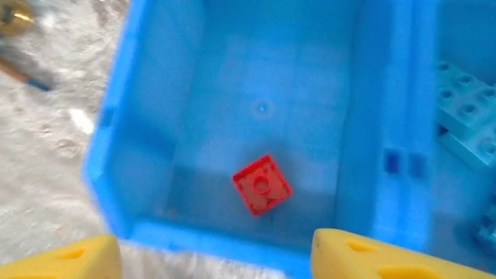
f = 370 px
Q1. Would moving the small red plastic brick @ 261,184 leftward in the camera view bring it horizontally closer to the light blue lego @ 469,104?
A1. no

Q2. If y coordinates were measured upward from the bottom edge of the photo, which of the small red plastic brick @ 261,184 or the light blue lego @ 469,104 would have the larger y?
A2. the light blue lego

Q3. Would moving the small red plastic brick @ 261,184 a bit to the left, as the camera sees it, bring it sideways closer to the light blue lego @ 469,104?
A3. no

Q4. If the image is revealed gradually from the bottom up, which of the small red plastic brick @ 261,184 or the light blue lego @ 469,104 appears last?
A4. the light blue lego

